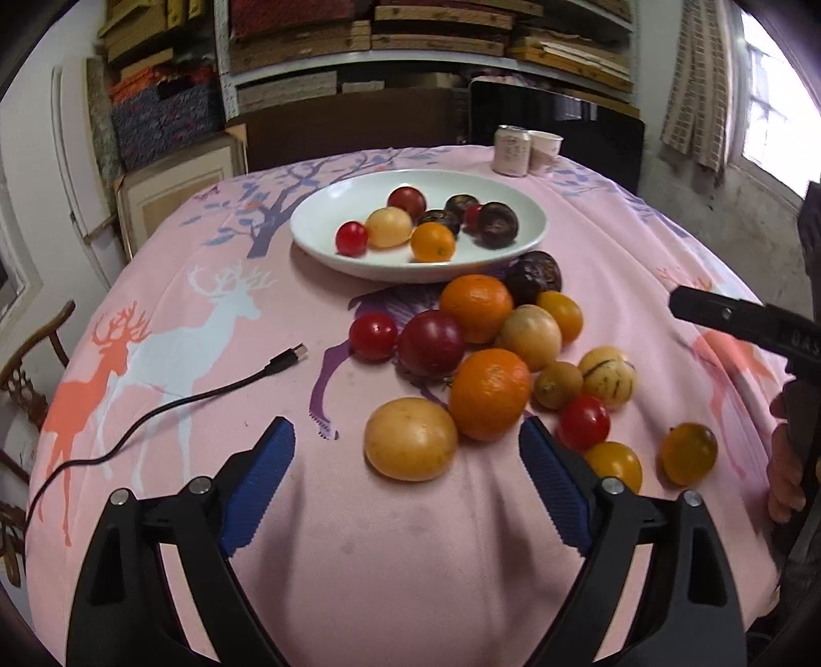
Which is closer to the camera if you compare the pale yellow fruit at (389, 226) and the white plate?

pale yellow fruit

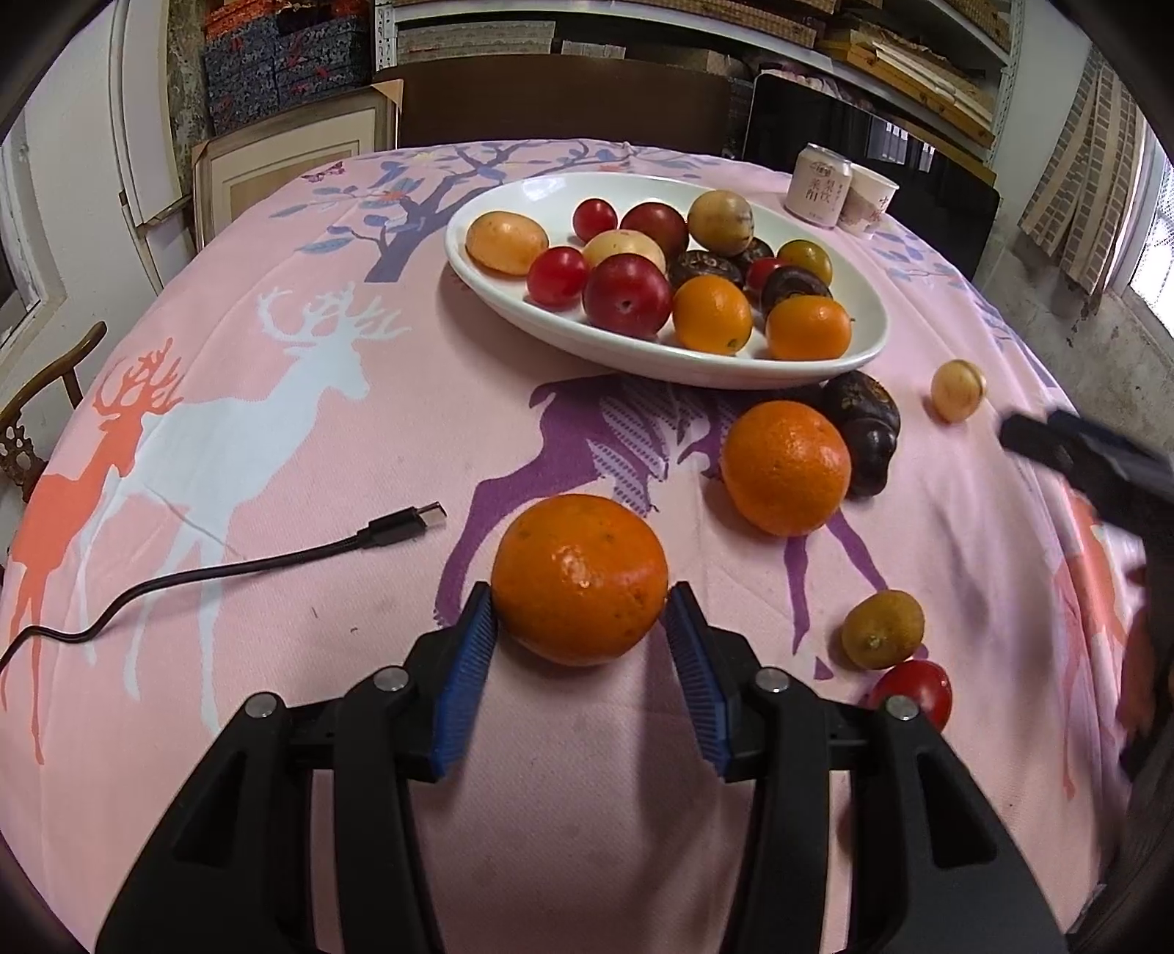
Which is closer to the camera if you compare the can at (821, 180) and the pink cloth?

pink cloth

